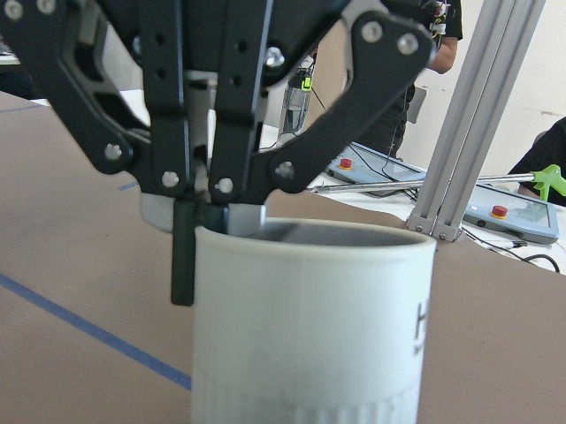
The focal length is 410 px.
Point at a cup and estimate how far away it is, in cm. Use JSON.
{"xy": [311, 306], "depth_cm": 9.7}
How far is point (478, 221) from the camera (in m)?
0.887
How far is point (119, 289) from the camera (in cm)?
37.5
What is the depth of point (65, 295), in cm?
35.7
